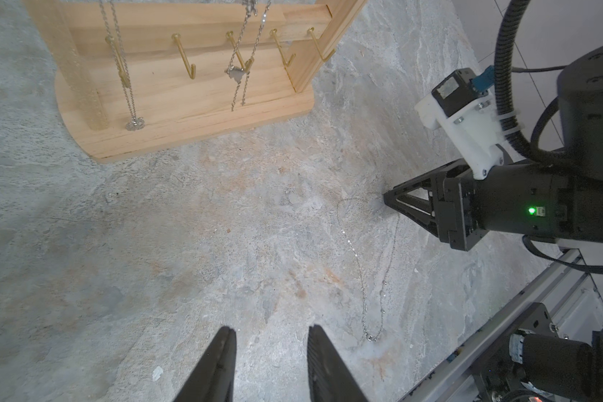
Input: Along the direction of approach, how far does the free brass hook located at (273, 33) lie ahead of the tips (cm)? Use a full sentence.
Output: Counting only the direction the gripper points, the free brass hook located at (273, 33) is ahead of the jaw tips by 16.5 cm.
Input: Along the direction of approach, how far does the jewelry display stand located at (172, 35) lie ahead of the tips (cm)? Use a full sentence.
Output: Counting only the direction the gripper points, the jewelry display stand is ahead of the jaw tips by 12.5 cm.
Input: wrist view, fingers at the jewelry display stand, up or down? Use a full sentence.
Output: Per the wrist feed, pointing the jaws at the jewelry display stand needs a move up.
